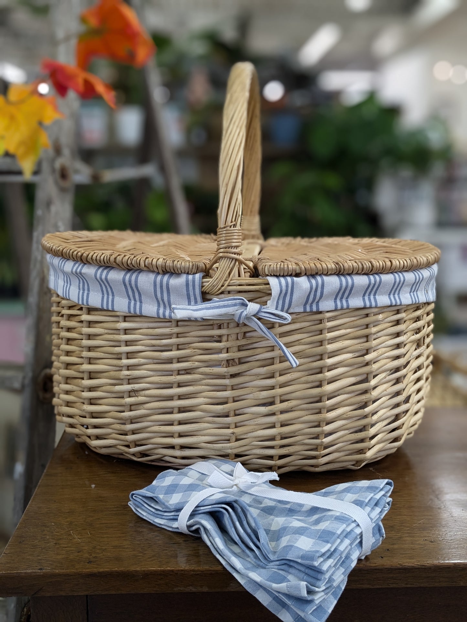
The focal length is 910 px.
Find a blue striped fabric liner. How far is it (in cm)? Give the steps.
Pixel: (187, 289)
Opposite edges: (50, 286), (433, 292)
Size in the image = √((433 - 50)² + (292 - 286)²) = 383 px
Physical size ≈ 37.8 cm
Distance from the camera = focal length × physical size / size in the image = 910 × 37.8 / 383 = 89.8 cm
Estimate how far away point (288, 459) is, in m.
0.928
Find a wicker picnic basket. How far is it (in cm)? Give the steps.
Pixel: (232, 358)
Opposite edges: (55, 330), (428, 352)
Size in the image = √((428 - 55)² + (352 - 330)²) = 374 px
Physical size ≈ 38.0 cm
Distance from the camera = focal length × physical size / size in the image = 910 × 38.0 / 374 = 92.5 cm
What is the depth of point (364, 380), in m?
0.931
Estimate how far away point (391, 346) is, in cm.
94.2
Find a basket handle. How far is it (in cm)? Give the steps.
Pixel: (233, 178)
Opposite edges: (220, 291), (246, 62)
Size in the image = √((246 - 220)² + (291 - 62)²) = 230 px
Physical size ≈ 23.4 cm
Distance from the camera = focal length × physical size / size in the image = 910 × 23.4 / 230 = 92.6 cm
